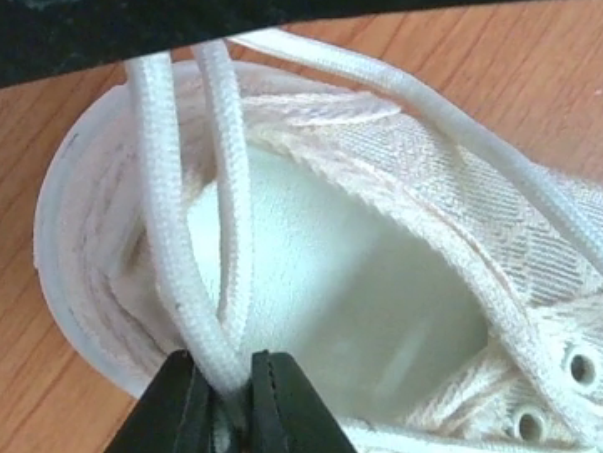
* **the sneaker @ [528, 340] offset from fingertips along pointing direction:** 1.5 centimeters
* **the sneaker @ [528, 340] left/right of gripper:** right
